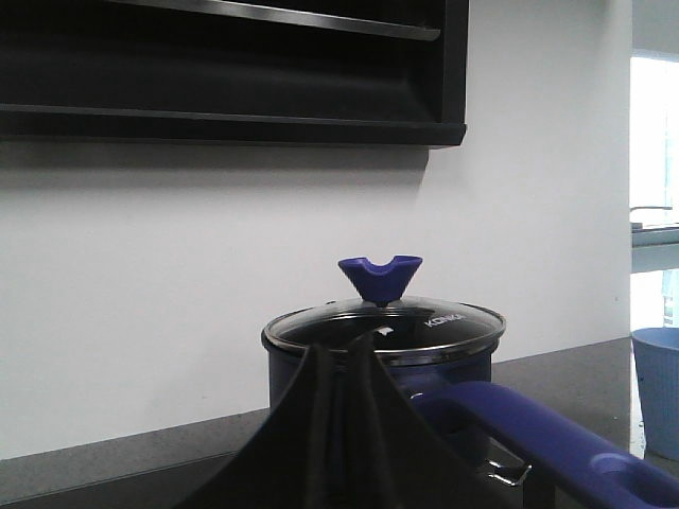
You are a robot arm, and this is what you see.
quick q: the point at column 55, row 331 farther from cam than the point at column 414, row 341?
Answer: yes
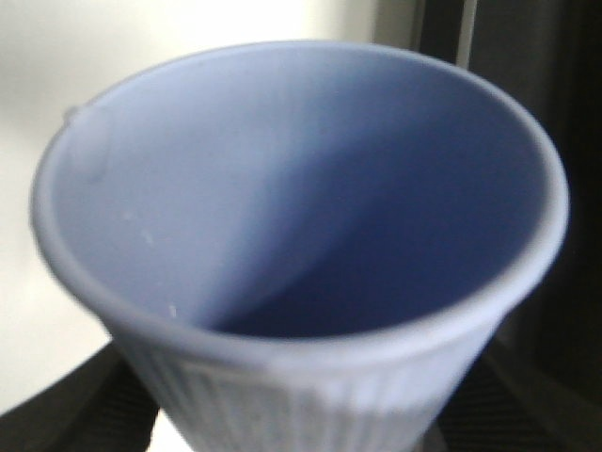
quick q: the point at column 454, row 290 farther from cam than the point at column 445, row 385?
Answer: yes
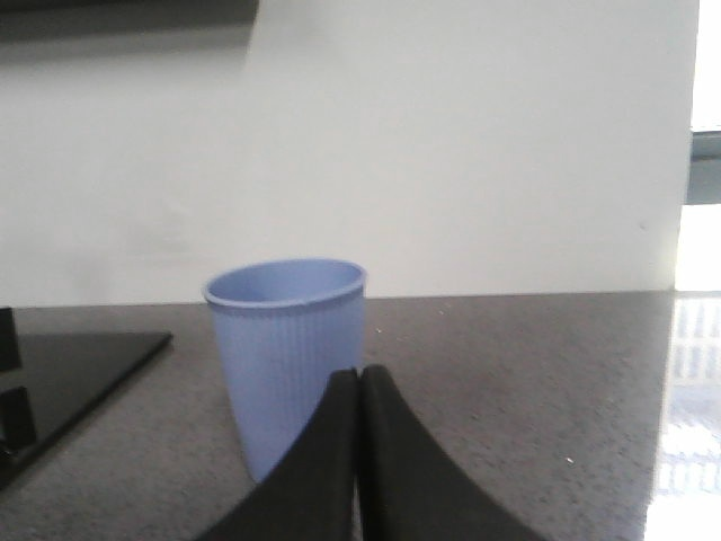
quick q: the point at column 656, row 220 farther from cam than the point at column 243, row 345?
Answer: yes
